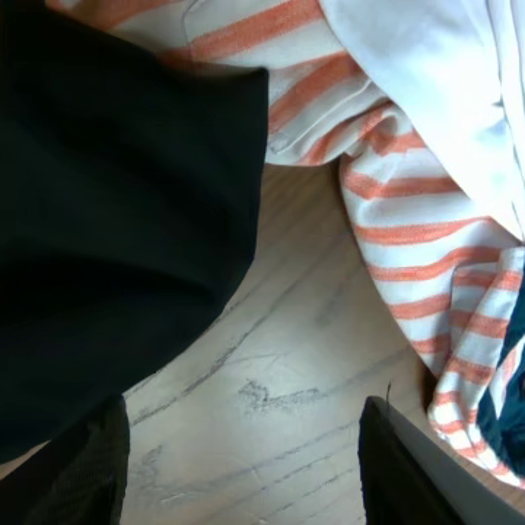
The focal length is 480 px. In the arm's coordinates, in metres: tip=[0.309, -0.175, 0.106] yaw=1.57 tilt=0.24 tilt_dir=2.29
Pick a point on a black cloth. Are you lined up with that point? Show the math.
Black cloth: pixel (127, 140)
Going straight down, the gripper lands at: (198, 276)
Error right in the image ≈ -0.025 m
Error up in the image ≈ 0.054 m
Image right, in the arm's axes = (cos(yaw), sin(yaw)) = (cos(1.57), sin(1.57)) = (0.001, 1.000)
Image up, in the arm's axes = (-sin(yaw), cos(yaw)) = (-1.000, 0.001)
Move = error right * image right + error up * image up = -0.025 * (0.001, 1.000) + 0.054 * (-1.000, 0.001) = (-0.054, -0.025) m
New position = tip + move = (0.309, -0.175) + (-0.054, -0.025) = (0.255, -0.200) m
Length of the move = sqrt((-0.054)^2 + (-0.025)^2) = 0.060 m
Lined up (within 0.02 m)? 0.060 >= 0.02, so no
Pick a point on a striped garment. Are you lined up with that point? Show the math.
Striped garment: pixel (442, 255)
Going straight down, the gripper lands at: (198, 276)
Error right in the image ≈ 0.110 m
Error up in the image ≈ 0.005 m
Image right, in the arm's axes = (cos(yaw), sin(yaw)) = (cos(1.57), sin(1.57)) = (0.001, 1.000)
Image up, in the arm's axes = (-sin(yaw), cos(yaw)) = (-1.000, 0.001)
Move = error right * image right + error up * image up = 0.110 * (0.001, 1.000) + 0.005 * (-1.000, 0.001) = (-0.005, 0.110) m
New position = tip + move = (0.309, -0.175) + (-0.005, 0.110) = (0.304, -0.065) m
Length of the move = sqrt((-0.005)^2 + 0.110^2) = 0.110 m
Lined up (within 0.02 m)? 0.110 >= 0.02, so no
